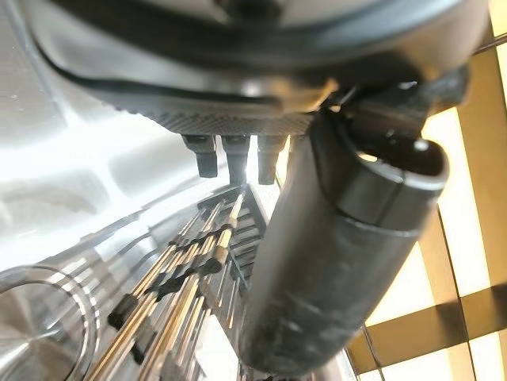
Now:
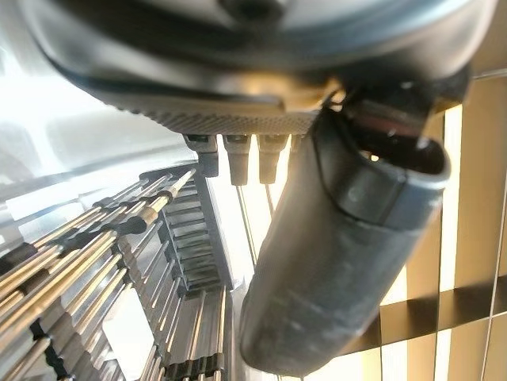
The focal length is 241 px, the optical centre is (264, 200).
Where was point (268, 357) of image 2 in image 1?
on the gripper
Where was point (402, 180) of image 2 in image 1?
on the gripper
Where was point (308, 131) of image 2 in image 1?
on the gripper
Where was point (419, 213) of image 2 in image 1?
on the gripper
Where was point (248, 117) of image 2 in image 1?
on the gripper
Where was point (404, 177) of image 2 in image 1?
on the gripper
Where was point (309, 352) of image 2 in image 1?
on the gripper
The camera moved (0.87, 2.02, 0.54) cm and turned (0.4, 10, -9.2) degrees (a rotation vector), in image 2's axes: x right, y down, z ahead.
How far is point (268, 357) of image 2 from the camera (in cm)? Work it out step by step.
Same point in image 1: it moves with the camera, so can't triangulate
Depth by eye ≈ 7.5 cm
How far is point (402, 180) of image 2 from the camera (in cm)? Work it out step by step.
Same point in image 1: it moves with the camera, so can't triangulate
Depth by eye ≈ 4.5 cm
